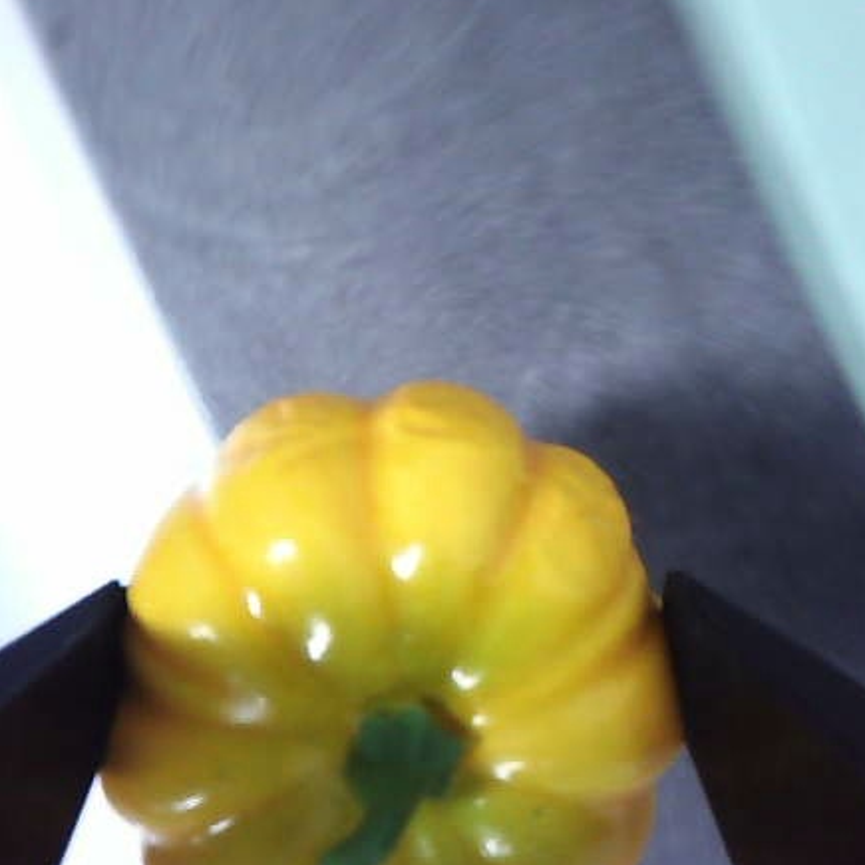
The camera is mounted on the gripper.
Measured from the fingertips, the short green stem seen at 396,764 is 27mm away.
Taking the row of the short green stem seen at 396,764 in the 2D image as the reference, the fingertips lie above it.
